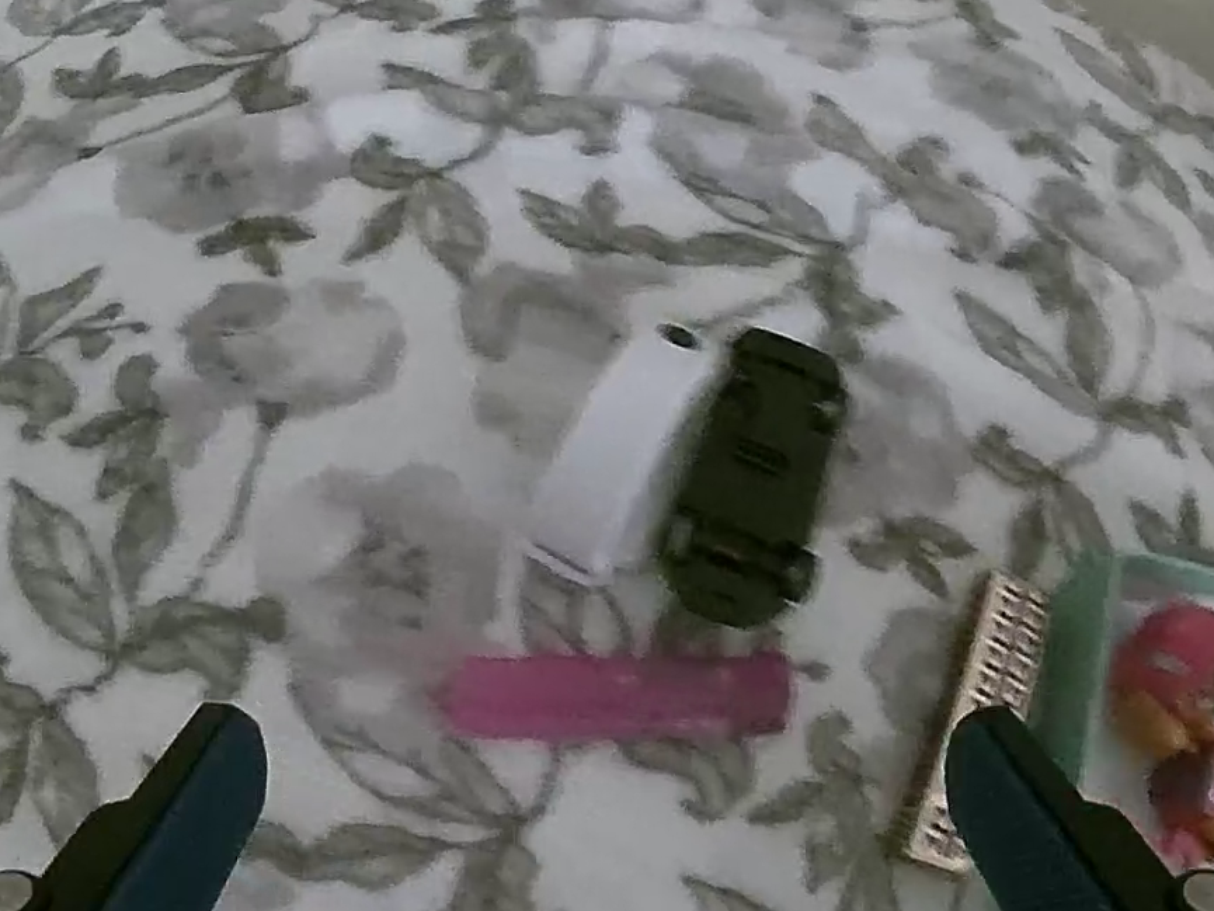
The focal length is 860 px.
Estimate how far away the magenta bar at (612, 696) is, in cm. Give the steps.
True size ~ 2.1 cm
Edges: (612, 655), (613, 742)
Size in pixels = sqrt((613 - 612)**2 + (742 - 655)**2) = 87 px
Depth = focal length * true size / size in pixels = 860 * 2.1 / 87 = 20.8 cm
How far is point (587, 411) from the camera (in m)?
0.18
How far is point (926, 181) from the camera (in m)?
0.27
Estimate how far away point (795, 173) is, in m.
0.26
